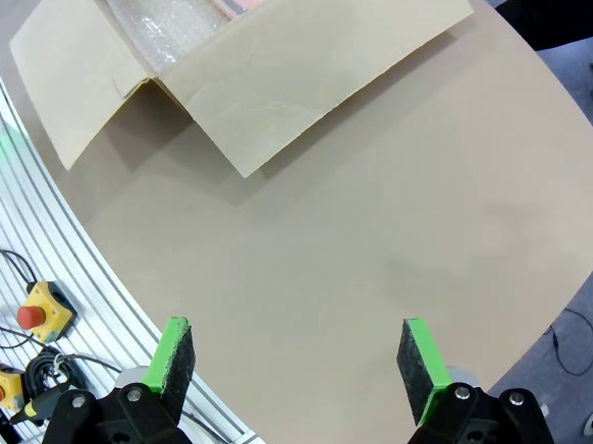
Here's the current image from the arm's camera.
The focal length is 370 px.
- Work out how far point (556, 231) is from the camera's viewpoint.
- 37.8 cm, roughly.
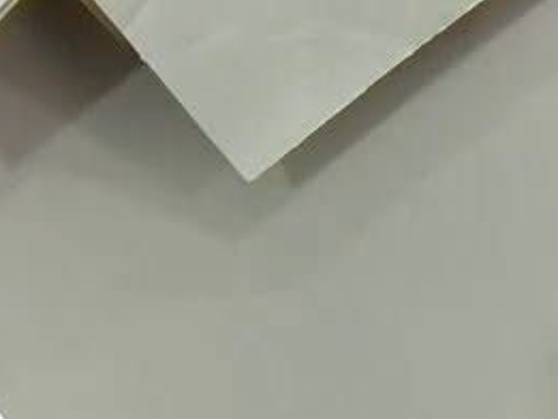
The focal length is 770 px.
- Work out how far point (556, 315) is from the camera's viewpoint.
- 37.1 cm, roughly.
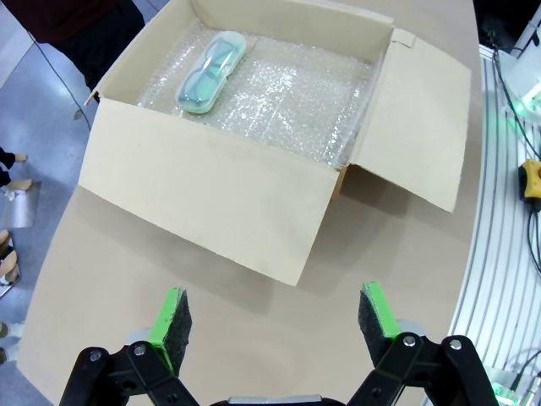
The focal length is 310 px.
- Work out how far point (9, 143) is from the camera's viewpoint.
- 177.4 cm, roughly.
